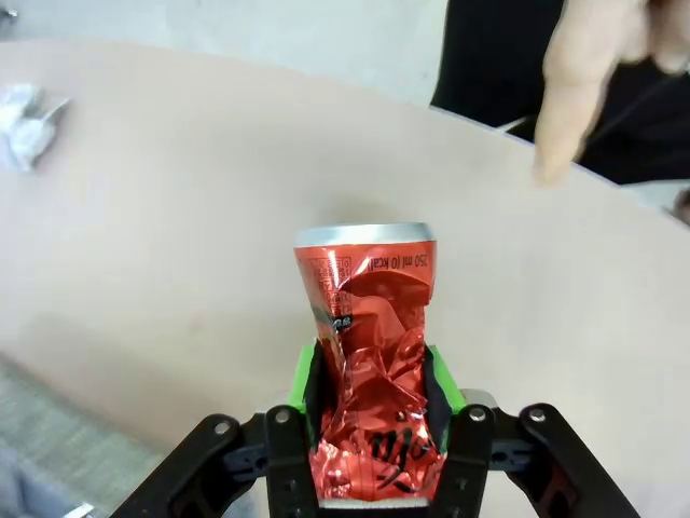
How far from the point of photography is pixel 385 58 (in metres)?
1.102

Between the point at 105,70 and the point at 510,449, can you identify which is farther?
the point at 105,70

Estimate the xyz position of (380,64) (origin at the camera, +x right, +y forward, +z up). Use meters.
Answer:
(0.098, 1.103, 0.622)

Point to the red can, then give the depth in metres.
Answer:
(367, 285), 0.126 metres

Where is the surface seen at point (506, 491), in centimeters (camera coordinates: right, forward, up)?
(11.5, 23.6, -16.5)

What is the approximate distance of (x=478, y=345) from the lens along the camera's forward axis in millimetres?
227

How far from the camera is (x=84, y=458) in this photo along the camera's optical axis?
18.9 cm

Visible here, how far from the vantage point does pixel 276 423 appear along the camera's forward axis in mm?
100

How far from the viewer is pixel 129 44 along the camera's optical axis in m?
0.214

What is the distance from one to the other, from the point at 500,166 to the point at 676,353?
0.211 m

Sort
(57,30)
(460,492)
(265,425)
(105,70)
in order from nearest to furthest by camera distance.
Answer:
(460,492) → (265,425) → (105,70) → (57,30)

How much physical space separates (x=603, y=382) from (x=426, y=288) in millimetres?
197

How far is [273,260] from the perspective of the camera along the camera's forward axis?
0.739 feet

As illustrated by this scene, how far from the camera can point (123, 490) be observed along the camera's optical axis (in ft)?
0.594

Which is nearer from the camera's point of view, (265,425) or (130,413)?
(265,425)

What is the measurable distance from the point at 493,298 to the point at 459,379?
54mm

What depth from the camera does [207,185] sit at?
222 mm

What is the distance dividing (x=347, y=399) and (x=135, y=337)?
0.177 m
